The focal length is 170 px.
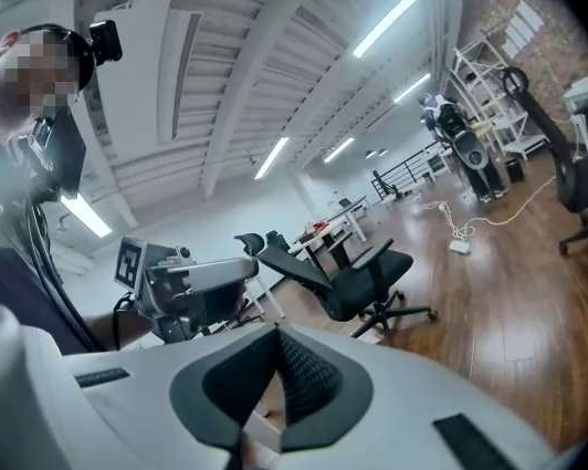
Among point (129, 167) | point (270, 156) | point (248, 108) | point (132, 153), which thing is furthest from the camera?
point (270, 156)

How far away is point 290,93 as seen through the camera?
2259mm

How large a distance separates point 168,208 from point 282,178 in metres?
3.13

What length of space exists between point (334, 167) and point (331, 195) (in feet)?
2.96

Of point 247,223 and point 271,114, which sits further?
point 247,223

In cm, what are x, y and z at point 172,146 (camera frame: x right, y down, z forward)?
(-169.8, -128.7, 186.0)

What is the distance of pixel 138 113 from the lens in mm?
886

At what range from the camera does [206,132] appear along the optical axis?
2.04m

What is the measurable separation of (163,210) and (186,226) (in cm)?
57.8

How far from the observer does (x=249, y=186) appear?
157.93 inches

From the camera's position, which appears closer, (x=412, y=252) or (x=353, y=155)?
(x=412, y=252)

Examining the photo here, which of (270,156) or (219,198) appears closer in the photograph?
(270,156)

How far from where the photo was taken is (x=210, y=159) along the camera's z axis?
2477 millimetres

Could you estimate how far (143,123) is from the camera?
1002mm

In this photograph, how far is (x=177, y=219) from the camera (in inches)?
111.29

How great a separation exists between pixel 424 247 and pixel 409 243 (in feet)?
1.03

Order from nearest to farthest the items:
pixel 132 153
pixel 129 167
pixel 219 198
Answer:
pixel 132 153 → pixel 129 167 → pixel 219 198

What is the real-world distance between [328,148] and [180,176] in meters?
4.12

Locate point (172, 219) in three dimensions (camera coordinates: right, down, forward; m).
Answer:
(-2.358, -0.313, 2.770)

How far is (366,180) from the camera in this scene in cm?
496.1

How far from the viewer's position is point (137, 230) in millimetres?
2319

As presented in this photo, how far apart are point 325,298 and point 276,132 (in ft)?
11.24

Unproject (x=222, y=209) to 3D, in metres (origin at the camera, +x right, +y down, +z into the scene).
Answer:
(-1.561, -0.568, 3.441)
